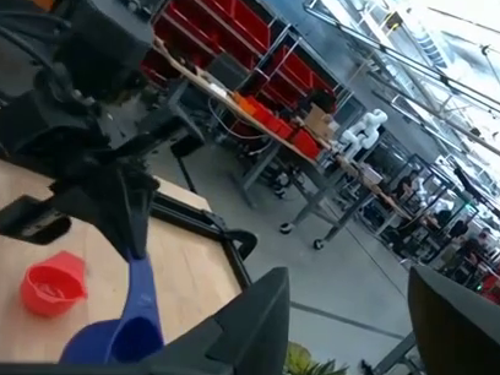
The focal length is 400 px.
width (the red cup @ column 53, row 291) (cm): 7.1
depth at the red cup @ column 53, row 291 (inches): 17.0
